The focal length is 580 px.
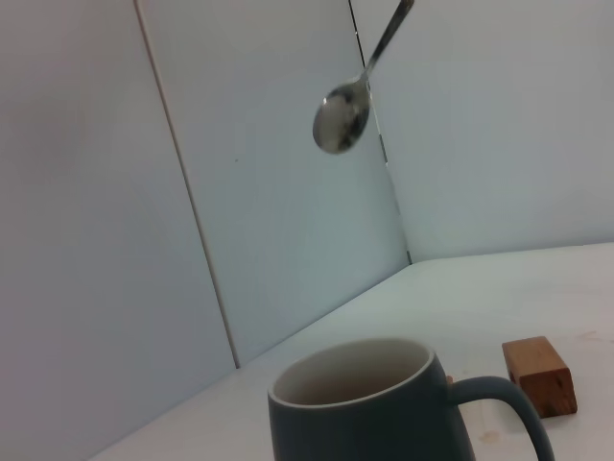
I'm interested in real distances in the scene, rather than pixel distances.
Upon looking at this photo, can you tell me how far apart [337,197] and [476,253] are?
0.209 metres

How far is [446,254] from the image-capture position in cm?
81.6

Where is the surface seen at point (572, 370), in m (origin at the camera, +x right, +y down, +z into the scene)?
(0.181, 0.092, 0.394)

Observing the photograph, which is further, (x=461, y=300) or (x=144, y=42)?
(x=461, y=300)

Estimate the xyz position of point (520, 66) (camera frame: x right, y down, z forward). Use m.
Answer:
(0.259, -0.196, 0.695)

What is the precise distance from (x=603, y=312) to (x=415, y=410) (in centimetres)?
32.8

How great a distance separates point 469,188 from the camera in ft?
2.531

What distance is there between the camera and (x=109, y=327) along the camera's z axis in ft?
1.593

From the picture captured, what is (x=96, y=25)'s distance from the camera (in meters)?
0.510

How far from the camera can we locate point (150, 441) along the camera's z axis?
0.468m

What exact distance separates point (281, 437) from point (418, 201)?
0.625 meters

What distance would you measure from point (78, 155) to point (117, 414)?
21.5 centimetres

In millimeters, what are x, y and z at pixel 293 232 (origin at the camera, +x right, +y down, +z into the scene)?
(-9, 0, 669)

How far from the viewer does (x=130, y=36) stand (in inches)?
21.09

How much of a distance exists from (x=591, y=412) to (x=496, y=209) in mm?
448

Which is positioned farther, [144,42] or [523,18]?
[523,18]

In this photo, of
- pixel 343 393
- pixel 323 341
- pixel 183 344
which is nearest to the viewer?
pixel 343 393

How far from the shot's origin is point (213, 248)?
0.578m

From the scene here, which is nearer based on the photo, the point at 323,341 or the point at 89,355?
the point at 89,355

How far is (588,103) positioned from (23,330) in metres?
0.613

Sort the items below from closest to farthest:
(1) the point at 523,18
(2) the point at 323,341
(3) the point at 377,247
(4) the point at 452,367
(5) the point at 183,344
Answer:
(4) the point at 452,367 → (5) the point at 183,344 → (2) the point at 323,341 → (1) the point at 523,18 → (3) the point at 377,247

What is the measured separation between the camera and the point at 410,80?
0.784 meters

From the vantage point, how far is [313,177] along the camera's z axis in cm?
70.7
